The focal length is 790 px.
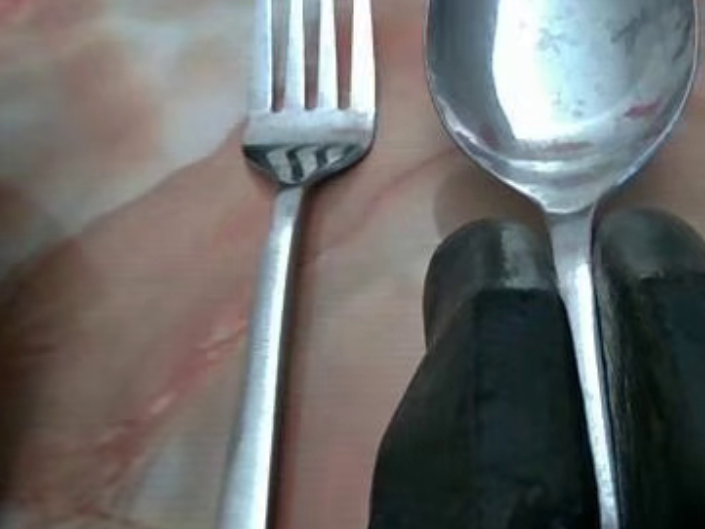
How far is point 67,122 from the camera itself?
0.511ft

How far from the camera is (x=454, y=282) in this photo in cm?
9.7

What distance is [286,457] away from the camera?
0.105 metres

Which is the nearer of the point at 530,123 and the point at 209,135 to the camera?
the point at 530,123

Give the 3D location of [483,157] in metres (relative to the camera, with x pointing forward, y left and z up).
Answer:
(0.128, -0.022, 0.018)

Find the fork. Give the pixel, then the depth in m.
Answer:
(278, 303), 0.117 m

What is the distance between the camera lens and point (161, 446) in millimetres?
110

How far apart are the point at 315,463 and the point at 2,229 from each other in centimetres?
7.1

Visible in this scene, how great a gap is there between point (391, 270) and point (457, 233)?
18 mm

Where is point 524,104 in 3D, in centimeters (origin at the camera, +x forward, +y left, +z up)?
(12.6, -2.8, 2.6)

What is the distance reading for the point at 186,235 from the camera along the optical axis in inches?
5.25

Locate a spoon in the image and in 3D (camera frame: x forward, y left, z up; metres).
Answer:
[561,12], at (0.123, -0.034, 0.041)

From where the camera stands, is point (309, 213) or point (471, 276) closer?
point (471, 276)

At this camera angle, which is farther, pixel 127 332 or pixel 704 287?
pixel 127 332

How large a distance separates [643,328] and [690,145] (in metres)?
0.072

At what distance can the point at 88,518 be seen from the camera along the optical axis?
105mm

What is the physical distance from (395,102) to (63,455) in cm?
8.1

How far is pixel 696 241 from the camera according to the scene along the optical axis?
0.304 ft

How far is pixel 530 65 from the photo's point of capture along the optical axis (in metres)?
0.125
